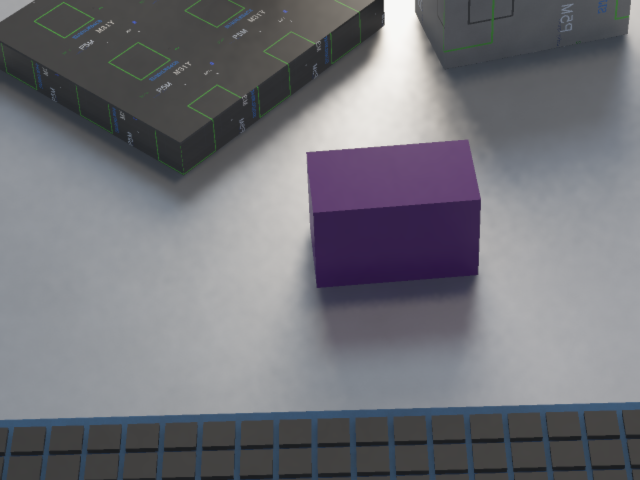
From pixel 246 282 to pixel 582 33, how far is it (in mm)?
291

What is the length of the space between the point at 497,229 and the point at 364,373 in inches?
5.20

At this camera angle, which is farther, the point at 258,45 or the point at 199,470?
the point at 258,45

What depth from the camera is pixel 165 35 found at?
1144mm

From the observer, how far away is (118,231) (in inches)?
41.47

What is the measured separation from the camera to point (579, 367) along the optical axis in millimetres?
966

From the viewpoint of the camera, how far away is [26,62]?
1137mm

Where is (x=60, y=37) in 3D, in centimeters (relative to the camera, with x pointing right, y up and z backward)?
(-16.1, 12.5, -114.6)

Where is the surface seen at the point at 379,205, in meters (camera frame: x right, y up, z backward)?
(0.031, 0.018, -0.979)

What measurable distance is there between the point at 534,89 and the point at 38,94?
12.05 inches

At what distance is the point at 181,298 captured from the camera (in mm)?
1013

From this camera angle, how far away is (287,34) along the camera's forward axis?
1.14 metres

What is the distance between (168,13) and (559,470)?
16.59 inches

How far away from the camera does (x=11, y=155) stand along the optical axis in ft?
3.62

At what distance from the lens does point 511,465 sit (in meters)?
0.90

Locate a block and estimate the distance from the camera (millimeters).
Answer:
(393, 213), 981 millimeters

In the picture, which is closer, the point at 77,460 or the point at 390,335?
the point at 77,460

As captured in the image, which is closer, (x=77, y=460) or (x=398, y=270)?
(x=77, y=460)
